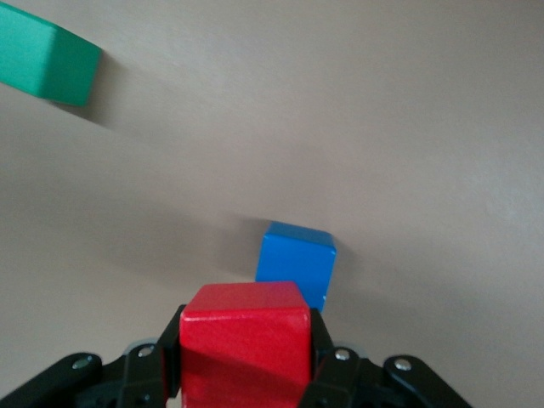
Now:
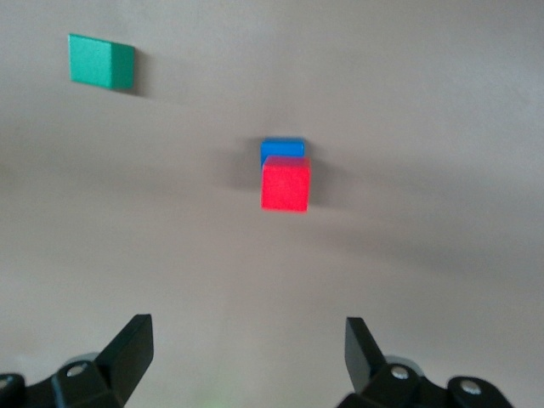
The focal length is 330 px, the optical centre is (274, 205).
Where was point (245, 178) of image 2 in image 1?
[228, 277]
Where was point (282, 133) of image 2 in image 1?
[301, 221]
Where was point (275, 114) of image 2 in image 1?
[296, 189]
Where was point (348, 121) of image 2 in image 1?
[408, 222]
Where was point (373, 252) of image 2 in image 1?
out of view
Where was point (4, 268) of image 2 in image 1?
out of view
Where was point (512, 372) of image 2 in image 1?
out of view
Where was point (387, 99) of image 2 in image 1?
[473, 199]
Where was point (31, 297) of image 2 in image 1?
out of view
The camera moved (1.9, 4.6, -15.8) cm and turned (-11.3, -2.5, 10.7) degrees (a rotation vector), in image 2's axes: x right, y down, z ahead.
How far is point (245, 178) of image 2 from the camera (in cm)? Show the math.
Match in image 1: (228, 277)
Lens distortion: small
With the camera's turn undone = (228, 277) rotated by (11.3, 2.5, -10.7) degrees = (251, 217)
Shift in y = 217 − 178 = 39 px
Pixels from centre = 217 − 205 = 12 px
Depth = (focal length × move down − pixels from centre × move ahead) / shift = (330 × 4.6 − 12 × (-15.8)) / 39 = (1518 − (-189.6)) / 39 = 1707.6 / 39 = 43.8 cm
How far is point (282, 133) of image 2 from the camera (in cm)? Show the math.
Match in image 1: (301, 221)
Lens distortion: small
With the camera's turn undone = (301, 221) rotated by (11.3, 2.5, -10.7) degrees = (312, 149)
Shift in x = 312 − 282 = 30 px
Pixels from centre = 312 − 274 = 38 px
Depth = (focal length × move right − pixels from centre × move ahead) / shift = (330 × 1.9 − 38 × (-15.8)) / 30 = (627 − (-600.4)) / 30 = 1227.4 / 30 = 40.9 cm
